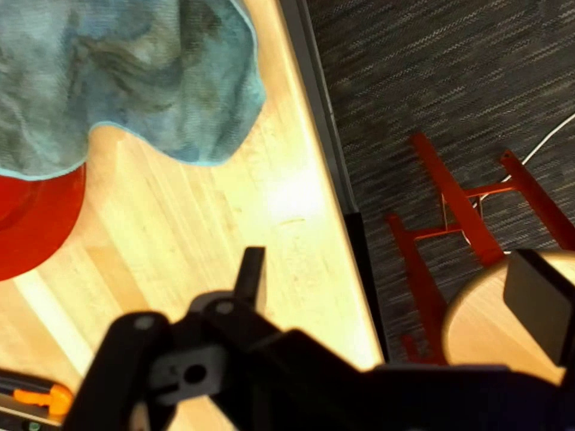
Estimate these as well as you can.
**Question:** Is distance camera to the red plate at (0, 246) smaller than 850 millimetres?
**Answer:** Yes.

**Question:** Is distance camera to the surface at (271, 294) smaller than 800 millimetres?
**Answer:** Yes.

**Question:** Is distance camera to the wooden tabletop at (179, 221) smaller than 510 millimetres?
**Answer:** Yes.

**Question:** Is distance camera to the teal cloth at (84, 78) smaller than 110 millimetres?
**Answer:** No.

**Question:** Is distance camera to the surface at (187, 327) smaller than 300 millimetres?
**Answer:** Yes.

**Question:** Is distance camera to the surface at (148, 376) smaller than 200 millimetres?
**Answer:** Yes.

